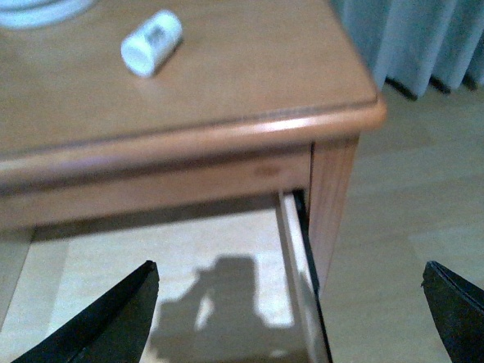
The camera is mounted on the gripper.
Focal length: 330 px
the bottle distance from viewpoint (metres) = 0.259
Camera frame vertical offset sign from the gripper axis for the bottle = up
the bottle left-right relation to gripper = left
